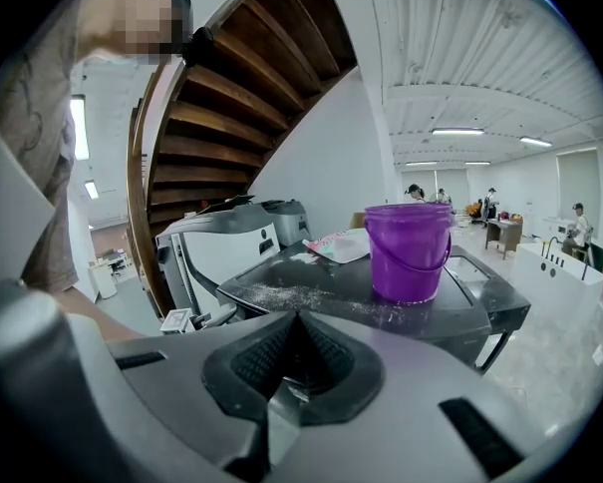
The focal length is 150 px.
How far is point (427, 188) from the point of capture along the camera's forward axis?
3923 mm

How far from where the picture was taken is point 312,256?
1.762ft

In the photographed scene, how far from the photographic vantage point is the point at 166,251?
0.653 meters

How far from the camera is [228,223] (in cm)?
61.3

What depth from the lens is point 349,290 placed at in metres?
0.300

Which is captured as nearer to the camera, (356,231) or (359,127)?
(356,231)

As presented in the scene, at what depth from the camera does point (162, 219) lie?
1.301 m

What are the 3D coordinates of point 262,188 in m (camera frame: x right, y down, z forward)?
(-0.493, -0.676, 1.809)

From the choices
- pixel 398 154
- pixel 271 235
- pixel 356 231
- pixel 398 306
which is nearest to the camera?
pixel 398 306

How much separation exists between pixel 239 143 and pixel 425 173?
542.3 centimetres

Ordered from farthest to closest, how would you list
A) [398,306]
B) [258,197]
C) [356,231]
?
[258,197]
[356,231]
[398,306]

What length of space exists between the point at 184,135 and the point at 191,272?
3.678ft

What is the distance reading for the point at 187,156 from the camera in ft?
3.216

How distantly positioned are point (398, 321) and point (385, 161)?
1.668 metres

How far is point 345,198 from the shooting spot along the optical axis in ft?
4.785

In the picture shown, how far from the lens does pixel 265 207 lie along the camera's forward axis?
126.6 cm

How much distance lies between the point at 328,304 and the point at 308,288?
7.7 centimetres

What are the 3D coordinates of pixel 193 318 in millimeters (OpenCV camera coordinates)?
(-240, 174, 273)

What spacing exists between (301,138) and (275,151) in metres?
0.347

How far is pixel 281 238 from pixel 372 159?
3.763ft

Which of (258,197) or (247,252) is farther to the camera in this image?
(258,197)

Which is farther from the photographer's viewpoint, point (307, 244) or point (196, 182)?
point (196, 182)

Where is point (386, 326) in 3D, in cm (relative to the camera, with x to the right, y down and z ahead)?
(12.4, 12.6, 18.7)
